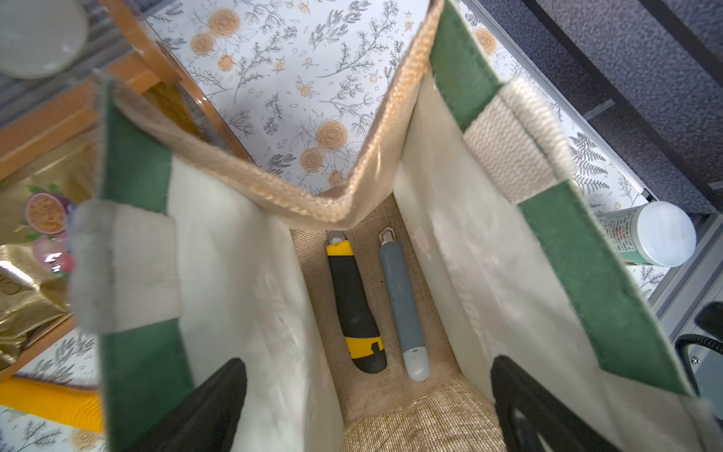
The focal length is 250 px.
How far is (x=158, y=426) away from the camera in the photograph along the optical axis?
6.5 centimetres

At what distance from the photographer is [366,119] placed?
34.1 cm

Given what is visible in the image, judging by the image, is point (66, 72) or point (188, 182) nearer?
point (188, 182)

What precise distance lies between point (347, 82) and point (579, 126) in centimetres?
34.9

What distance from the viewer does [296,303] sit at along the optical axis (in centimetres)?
23.3

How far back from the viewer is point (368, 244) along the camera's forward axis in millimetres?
316

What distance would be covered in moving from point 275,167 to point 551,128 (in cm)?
29.3

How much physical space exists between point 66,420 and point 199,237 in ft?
1.011

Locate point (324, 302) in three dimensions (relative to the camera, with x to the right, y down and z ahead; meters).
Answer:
(-0.048, 0.086, 0.301)

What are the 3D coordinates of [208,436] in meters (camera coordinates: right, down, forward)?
(-0.051, 0.064, 0.081)

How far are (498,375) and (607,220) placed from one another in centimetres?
35.3

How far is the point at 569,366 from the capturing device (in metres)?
0.126

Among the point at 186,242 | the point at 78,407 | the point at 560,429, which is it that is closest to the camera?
the point at 560,429

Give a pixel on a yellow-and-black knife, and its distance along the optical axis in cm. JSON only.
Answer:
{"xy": [356, 308], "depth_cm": 29.5}

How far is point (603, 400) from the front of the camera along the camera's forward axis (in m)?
0.114

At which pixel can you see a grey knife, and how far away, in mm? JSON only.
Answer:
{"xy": [402, 308], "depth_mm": 304}

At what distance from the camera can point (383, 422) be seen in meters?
0.260

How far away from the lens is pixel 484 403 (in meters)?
0.219

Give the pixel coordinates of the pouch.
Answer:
(242, 274)

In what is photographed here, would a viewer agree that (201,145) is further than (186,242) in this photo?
No
